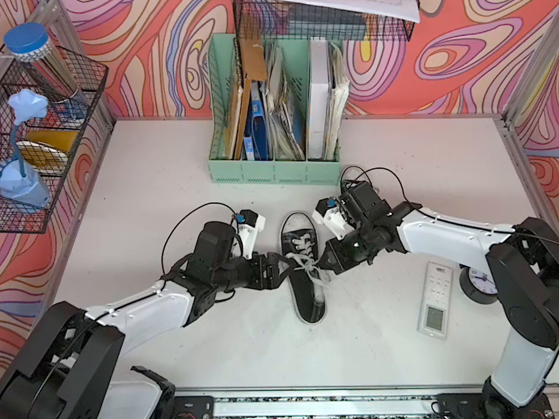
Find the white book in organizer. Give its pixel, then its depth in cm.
(315, 151), 110.0 cm
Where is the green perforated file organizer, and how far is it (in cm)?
(221, 170), 104.0 cm
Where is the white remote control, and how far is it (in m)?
(434, 309), 0.858 m
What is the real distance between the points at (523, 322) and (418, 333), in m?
0.379
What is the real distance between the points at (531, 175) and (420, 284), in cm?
50.4
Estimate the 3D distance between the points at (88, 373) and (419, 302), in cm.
66.6
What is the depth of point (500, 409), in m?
0.652
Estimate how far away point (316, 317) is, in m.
0.828
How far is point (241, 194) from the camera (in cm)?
106.8
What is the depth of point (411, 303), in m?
0.888
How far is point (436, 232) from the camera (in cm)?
60.8
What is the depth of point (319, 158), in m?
1.117
